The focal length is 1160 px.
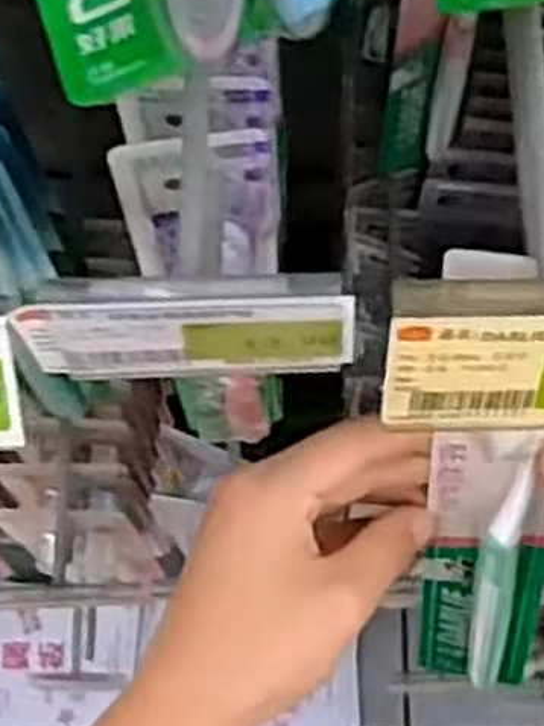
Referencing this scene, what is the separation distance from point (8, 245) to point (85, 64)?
0.417 feet

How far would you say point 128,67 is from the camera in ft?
0.867

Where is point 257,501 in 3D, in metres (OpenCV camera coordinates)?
(-0.004, 0.040, 0.330)

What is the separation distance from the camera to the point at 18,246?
0.377m

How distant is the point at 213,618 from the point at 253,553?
0.022 meters

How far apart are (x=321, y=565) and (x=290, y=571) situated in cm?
1.3

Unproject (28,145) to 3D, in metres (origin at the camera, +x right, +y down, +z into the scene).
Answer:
(-0.079, -0.070, 0.392)

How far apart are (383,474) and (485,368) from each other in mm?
75

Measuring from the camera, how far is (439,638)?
440mm

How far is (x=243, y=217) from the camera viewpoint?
34.8 cm

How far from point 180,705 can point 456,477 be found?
10.9cm

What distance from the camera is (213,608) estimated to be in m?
0.331

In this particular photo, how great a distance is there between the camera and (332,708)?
114.5 centimetres

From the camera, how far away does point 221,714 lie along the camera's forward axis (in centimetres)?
33.1

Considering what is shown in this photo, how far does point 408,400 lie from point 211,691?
0.349ft

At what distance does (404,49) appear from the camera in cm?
49.0

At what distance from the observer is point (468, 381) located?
0.288m

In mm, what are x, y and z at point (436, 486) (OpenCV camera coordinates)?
(52, 39, 365)
